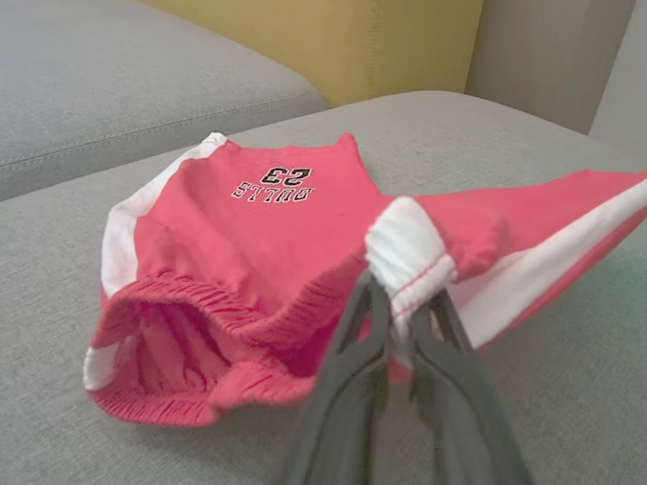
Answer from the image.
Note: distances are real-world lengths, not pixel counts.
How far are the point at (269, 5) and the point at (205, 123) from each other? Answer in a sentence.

In the real scene, the point at (269, 5) and the point at (205, 123) are separated by 34.3 centimetres, point to point.

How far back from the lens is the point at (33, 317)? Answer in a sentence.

The distance between the lens and the point at (33, 317) is 26.6 centimetres.

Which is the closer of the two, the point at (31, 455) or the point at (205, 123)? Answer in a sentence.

Between the point at (31, 455) and the point at (205, 123), the one more in the foreground is the point at (31, 455).

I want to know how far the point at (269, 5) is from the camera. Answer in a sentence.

The range from the camera to the point at (269, 5) is 83.9 centimetres.

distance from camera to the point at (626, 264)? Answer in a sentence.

The point at (626, 264) appears at a camera distance of 33.0 centimetres.

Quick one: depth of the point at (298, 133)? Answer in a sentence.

The point at (298, 133) has a depth from the camera of 49.1 centimetres.

